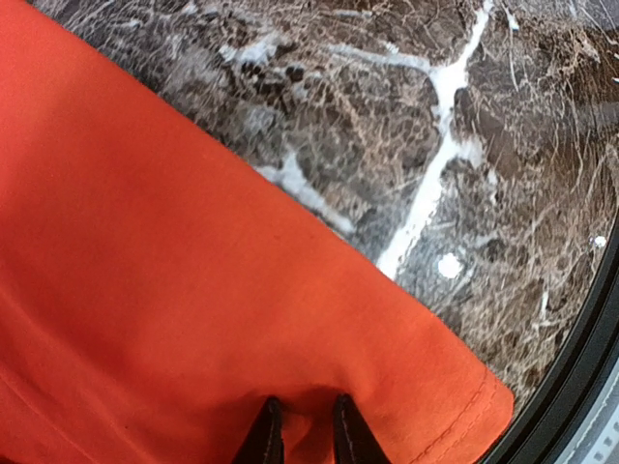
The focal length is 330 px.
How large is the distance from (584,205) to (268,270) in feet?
0.45

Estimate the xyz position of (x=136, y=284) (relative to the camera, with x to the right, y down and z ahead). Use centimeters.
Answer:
(-4.5, 1.4, 8.2)

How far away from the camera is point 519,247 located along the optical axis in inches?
4.13

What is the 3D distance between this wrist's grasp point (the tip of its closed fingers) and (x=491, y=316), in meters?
0.07

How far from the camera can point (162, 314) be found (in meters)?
0.08

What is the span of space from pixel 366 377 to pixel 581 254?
11.1 centimetres

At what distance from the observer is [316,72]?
0.317ft

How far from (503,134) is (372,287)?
7.7 cm

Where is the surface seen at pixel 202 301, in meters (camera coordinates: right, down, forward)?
(-0.026, 0.018, 0.084)

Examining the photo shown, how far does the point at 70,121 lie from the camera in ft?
0.26

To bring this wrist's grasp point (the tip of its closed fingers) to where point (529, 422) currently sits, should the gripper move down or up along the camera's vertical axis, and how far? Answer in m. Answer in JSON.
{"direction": "down", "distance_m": 0.032}

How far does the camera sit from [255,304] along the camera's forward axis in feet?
0.28

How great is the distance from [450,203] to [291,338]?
0.216 feet

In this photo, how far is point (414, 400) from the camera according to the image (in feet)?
0.29

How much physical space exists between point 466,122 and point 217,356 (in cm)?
11.0

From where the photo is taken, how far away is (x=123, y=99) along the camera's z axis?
0.265 ft

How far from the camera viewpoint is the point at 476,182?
10.3cm

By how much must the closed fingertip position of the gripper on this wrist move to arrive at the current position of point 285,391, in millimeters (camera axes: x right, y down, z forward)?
(-7, -9, -6)

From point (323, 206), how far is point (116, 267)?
62 mm

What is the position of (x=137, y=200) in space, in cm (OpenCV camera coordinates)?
(-4.4, -0.9, 8.1)

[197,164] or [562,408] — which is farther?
[562,408]

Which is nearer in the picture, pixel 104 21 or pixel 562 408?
pixel 104 21

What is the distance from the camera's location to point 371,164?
0.323 feet

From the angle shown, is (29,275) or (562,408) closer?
(29,275)

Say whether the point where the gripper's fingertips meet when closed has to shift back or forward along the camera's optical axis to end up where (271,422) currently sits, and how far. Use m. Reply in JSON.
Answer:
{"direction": "back", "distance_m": 0.019}
